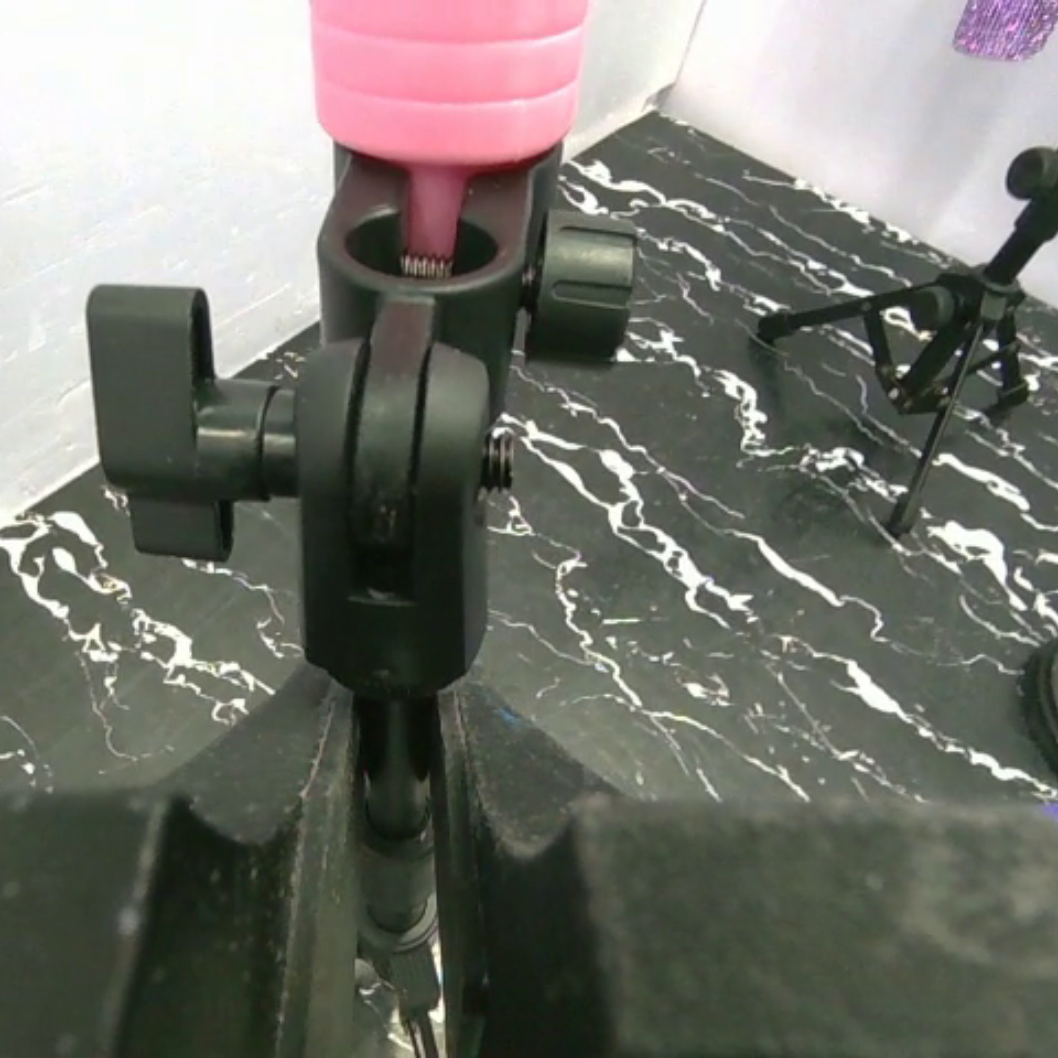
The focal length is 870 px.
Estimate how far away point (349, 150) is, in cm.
9.9
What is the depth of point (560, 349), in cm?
9.5
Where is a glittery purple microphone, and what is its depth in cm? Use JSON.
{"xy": [1015, 34], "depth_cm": 37.1}
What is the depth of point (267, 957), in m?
0.057
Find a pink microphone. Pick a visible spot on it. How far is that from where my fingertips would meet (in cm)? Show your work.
Where the fingertips would meet: pixel (398, 641), depth ≈ 14.9 cm
Pink microphone: pixel (448, 89), depth ≈ 8.9 cm
Forward = object depth − fingertip depth = 8.9 − 14.9 = -6.0 cm
Right of the fingertips ≈ 0.6 cm
Down from the fingertips ≈ -6.5 cm
Straight-line distance = √(forward² + right² + down²) = √((-6.0)² + 0.6² + (-6.5)²) = 8.9 cm
